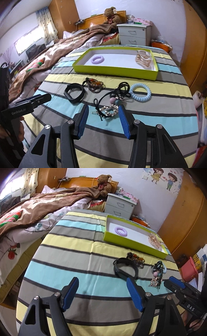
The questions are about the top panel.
Between the striped cloth at (161, 93) and the shallow lime-green tray at (116, 71), the one lying at greater depth is the shallow lime-green tray.
Comparing how far the point at (99, 36) and the sparkly hair clip at (109, 111) are from the camera, the farther is the point at (99, 36).
Of the point at (97, 35) and the point at (105, 133), the one farther from the camera is the point at (97, 35).
A string stretched from the shallow lime-green tray at (116, 71) to the sparkly hair clip at (109, 111) would measure 11.1 cm.
The distance between the camera and the point at (120, 25) comes out to 79.7 cm.
The camera is separated from the point at (69, 76) by 27.6 cm.
The camera is separated from the point at (53, 68) by 53.6 cm.
The vector from the striped cloth at (161, 93) to the point at (69, 76) has a length of 29.9 cm.
